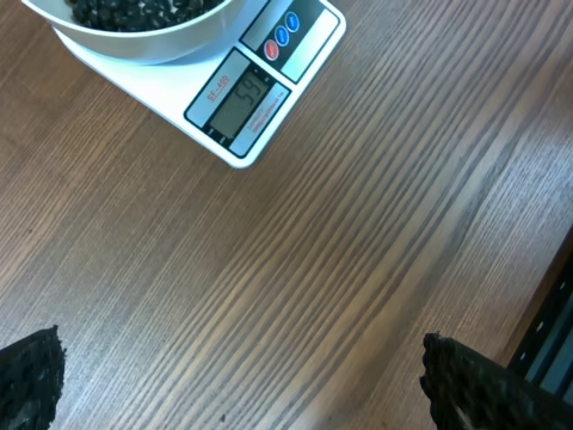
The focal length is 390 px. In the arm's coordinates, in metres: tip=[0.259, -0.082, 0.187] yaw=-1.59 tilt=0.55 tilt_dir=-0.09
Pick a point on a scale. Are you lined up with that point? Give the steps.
Scale: pixel (225, 91)
Going straight down, the gripper lands at: (239, 285)
Error right in the picture: about -0.013 m
Error up in the picture: about 0.143 m
Picture right, in the arm's axes = (cos(yaw), sin(yaw)) = (cos(-1.59), sin(-1.59)) = (-0.019, -1.000)
Picture up, in the arm's axes = (-sin(yaw), cos(yaw)) = (1.000, -0.019)
Move = error right * picture right + error up * picture up = -0.013 * (-0.019, -1.000) + 0.143 * (1.000, -0.019) = (0.143, 0.010) m
New position = tip + move = (0.259, -0.082) + (0.143, 0.010) = (0.402, -0.072) m
Length of the move = sqrt(0.143^2 + 0.010^2) = 0.143 m
Lined up (within 0.02 m)? 0.143 >= 0.02, so no
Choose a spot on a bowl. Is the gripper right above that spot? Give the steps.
Bowl: pixel (153, 47)
Going straight down, the gripper lands at: (239, 285)
Error right in the picture: about -0.052 m
Error up in the picture: about 0.140 m
Picture right, in the arm's axes = (cos(yaw), sin(yaw)) = (cos(-1.59), sin(-1.59)) = (-0.019, -1.000)
Picture up, in the arm's axes = (-sin(yaw), cos(yaw)) = (1.000, -0.019)
Move = error right * picture right + error up * picture up = -0.052 * (-0.019, -1.000) + 0.140 * (1.000, -0.019) = (0.141, 0.049) m
New position = tip + move = (0.259, -0.082) + (0.141, 0.049) = (0.400, -0.033) m
Length of the move = sqrt(0.141^2 + 0.049^2) = 0.149 m
Lined up (within 0.02 m)? 0.149 >= 0.02, so no
